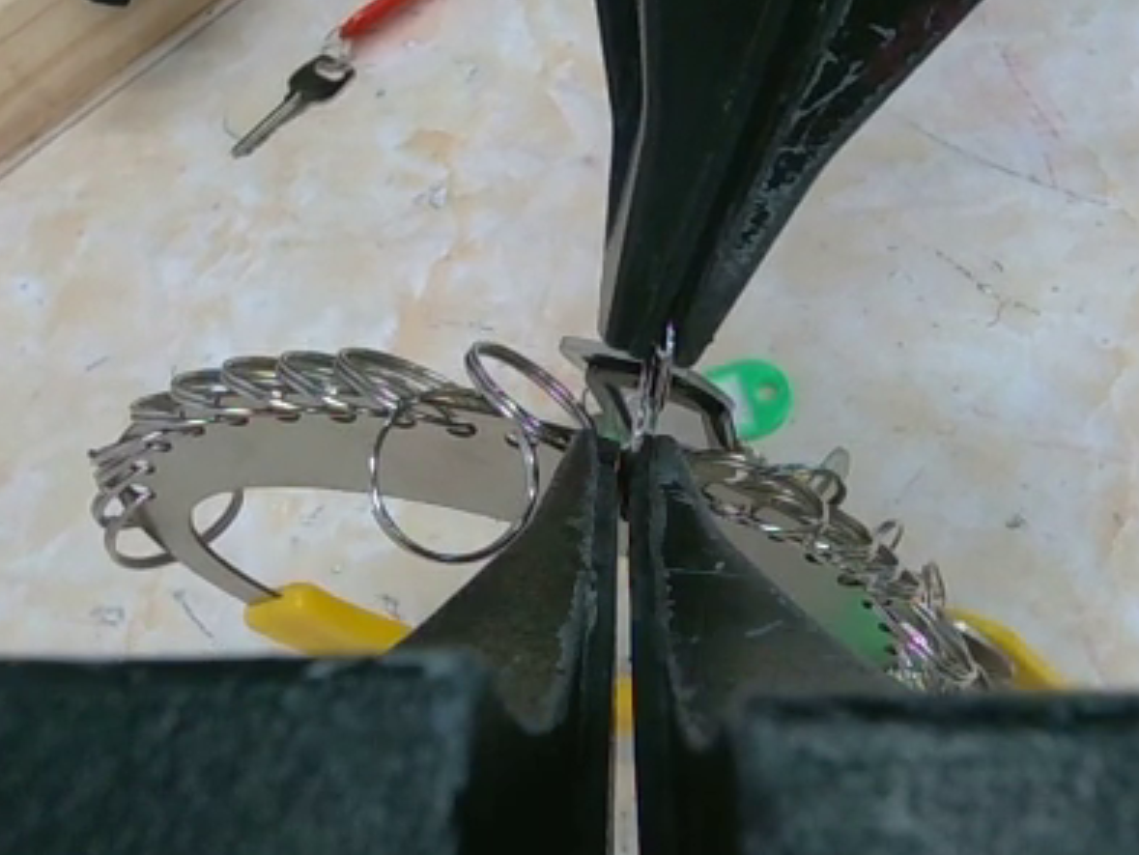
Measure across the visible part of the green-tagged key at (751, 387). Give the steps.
Physical size ~ 2.1 cm
Edges: (737, 361), (775, 430)
Apparent size = sqrt((775 - 737)**2 + (430 - 361)**2) = 79 px
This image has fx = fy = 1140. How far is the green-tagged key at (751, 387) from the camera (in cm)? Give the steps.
Depth = focal length * physical size / apparent size = 1140 * 2.1 / 79 = 30.3 cm
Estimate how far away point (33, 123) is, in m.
0.426
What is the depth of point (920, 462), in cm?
26.9
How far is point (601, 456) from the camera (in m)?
0.138
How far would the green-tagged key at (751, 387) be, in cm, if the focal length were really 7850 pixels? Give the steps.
Depth = focal length * physical size / apparent size = 7850 * 2.1 / 79 = 208.7 cm
